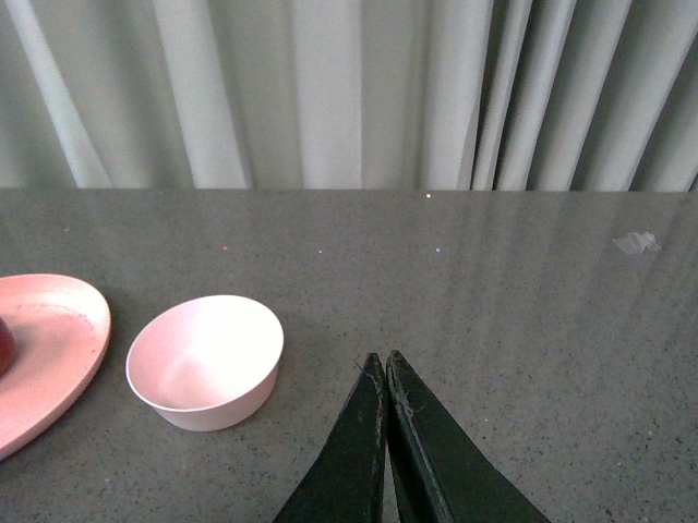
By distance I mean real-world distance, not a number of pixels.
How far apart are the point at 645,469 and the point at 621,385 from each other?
0.08m

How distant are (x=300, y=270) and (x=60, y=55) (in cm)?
42.2

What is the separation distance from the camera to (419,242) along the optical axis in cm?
55.2

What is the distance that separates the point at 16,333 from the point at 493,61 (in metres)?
0.61

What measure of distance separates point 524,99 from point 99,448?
608 mm

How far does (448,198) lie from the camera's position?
65.6cm

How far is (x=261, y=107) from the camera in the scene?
62.0 centimetres

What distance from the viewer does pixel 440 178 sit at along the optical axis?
66.4cm

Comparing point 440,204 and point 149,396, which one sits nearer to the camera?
point 149,396

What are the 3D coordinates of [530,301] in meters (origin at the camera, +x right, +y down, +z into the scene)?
(0.191, 0.036, 0.456)

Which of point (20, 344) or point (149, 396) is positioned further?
point (20, 344)

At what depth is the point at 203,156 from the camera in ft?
2.13

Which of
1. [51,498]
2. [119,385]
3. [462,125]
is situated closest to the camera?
[51,498]

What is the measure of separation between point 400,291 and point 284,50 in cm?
35.5

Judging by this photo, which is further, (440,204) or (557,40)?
(440,204)

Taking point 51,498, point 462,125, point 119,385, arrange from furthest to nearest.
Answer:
1. point 462,125
2. point 119,385
3. point 51,498

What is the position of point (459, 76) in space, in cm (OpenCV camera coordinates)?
(14.2, -24.6, 55.8)

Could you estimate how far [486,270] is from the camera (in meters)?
0.50

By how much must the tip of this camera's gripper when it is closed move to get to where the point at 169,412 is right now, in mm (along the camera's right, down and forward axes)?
(-133, 79, 199)

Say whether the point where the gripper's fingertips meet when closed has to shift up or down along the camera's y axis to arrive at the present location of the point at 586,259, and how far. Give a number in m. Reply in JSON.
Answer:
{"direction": "up", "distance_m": 0.031}

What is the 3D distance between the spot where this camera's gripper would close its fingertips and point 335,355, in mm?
299

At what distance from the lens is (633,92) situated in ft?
1.86

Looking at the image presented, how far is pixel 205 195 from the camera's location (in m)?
0.67

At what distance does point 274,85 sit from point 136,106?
0.21 meters

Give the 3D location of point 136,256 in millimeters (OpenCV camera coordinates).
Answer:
(-259, -12, 527)

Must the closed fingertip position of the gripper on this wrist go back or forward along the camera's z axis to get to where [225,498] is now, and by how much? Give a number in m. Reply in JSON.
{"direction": "forward", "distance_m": 0.188}

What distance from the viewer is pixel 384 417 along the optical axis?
7.8 cm
